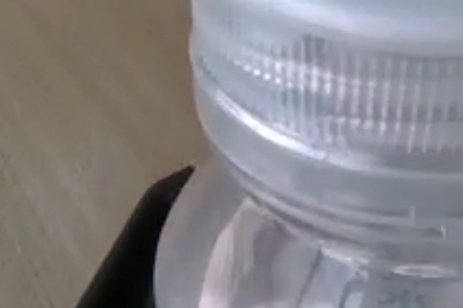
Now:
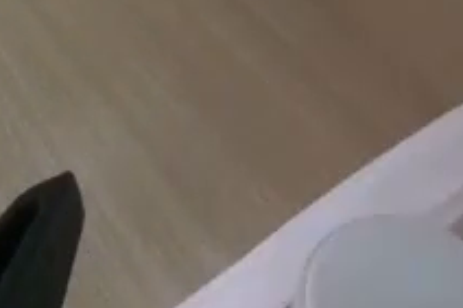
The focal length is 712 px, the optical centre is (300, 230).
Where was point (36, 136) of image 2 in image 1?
[11, 134]
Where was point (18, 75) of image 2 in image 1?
out of view
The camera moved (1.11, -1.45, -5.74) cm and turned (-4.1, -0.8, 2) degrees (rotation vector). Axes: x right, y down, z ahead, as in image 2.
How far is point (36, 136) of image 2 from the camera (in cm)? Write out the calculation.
In image 1: (11, 134)
Lens distortion: small
With the camera's turn undone = (11, 134) rotated by (4.1, 0.8, -2) degrees = (15, 92)
Shift in y = 92 - 136 = -44 px
Pixels from centre = 92 - 230 = -138 px
Depth = (focal length · move down - pixels from centre · move ahead) / shift = (712 · (-1.45) - (-138) · (-5.74)) / (-44) = (-1032.4 - 792.12) / (-44) = -1824.52 / (-44) = 41.5 cm
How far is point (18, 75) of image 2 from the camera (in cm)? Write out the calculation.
In image 1: out of view, so can't triangulate
Depth ≈ 44.4 cm
